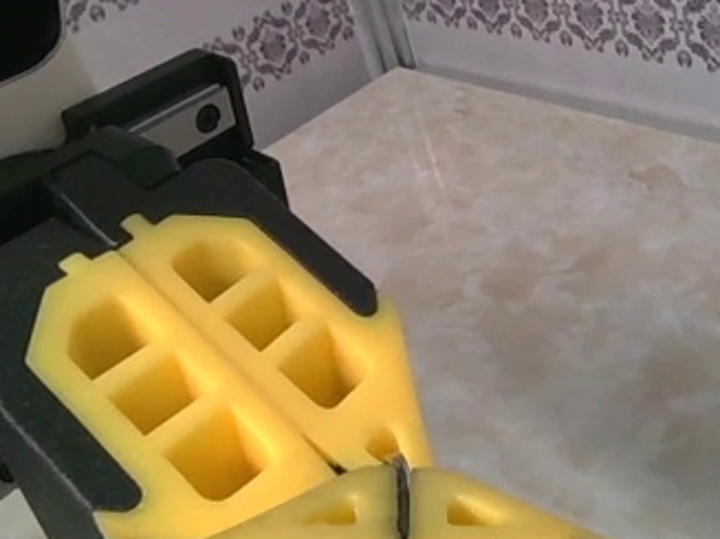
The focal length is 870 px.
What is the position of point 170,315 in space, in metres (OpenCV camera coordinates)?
(-0.026, 0.006, 0.124)

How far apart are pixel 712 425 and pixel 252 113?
577mm

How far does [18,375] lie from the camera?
0.381ft

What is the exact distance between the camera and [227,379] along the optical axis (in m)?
0.12

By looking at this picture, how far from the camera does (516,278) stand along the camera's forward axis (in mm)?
574

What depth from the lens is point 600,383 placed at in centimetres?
48.1

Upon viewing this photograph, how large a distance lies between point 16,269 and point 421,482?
0.07 metres

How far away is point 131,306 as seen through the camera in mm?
125

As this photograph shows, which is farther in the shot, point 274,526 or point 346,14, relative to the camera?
point 346,14

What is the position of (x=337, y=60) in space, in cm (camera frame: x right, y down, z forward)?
(-2.3, -22.5, 91.9)

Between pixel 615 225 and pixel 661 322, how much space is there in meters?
0.10

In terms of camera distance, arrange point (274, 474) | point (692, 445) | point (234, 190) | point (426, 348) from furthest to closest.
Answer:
point (426, 348), point (692, 445), point (234, 190), point (274, 474)

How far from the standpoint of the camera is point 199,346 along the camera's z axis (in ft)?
0.40

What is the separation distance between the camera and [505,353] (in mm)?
523

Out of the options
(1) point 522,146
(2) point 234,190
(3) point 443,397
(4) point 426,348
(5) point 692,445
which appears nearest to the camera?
(2) point 234,190

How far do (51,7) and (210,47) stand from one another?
727mm

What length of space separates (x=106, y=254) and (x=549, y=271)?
468 mm

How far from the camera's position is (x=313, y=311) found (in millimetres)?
129

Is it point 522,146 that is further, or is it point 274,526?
point 522,146

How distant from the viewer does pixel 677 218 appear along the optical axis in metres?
0.57

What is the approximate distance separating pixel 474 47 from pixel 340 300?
2.490ft

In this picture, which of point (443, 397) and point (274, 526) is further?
point (443, 397)

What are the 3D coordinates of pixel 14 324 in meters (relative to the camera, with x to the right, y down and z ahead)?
(-0.047, 0.007, 0.121)
